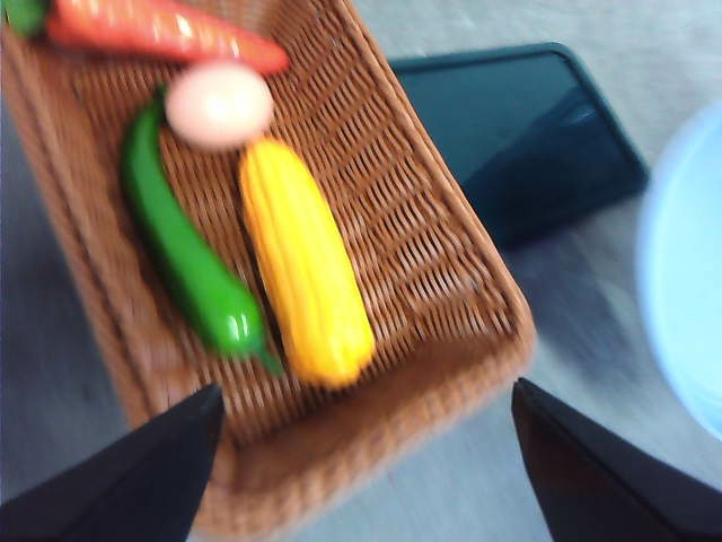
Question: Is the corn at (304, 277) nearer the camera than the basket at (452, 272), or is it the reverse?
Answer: corn

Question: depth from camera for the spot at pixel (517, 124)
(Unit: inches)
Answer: 16.8

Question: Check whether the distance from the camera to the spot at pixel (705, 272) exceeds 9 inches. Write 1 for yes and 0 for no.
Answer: 1

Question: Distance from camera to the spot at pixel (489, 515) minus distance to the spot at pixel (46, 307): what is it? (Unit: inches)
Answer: 1.6

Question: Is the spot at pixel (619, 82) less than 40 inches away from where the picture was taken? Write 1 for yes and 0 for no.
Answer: 1

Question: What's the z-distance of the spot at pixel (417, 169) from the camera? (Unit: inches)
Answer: 11.7

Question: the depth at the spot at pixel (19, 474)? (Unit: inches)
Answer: 8.9

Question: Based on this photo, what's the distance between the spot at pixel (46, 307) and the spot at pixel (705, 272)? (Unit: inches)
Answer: 14.8

